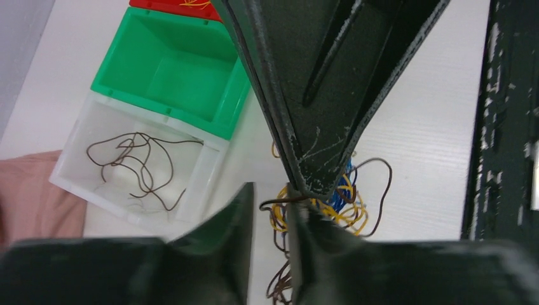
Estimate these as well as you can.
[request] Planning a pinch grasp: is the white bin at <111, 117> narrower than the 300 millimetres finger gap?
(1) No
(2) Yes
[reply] 2
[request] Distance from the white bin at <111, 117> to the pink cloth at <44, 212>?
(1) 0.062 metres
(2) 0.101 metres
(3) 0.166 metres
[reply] 3
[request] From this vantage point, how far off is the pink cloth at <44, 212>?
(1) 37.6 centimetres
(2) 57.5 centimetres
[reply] 1
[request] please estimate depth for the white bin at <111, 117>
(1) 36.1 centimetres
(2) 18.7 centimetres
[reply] 1
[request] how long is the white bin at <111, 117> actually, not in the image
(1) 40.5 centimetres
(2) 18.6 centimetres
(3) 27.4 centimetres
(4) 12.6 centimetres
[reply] 2
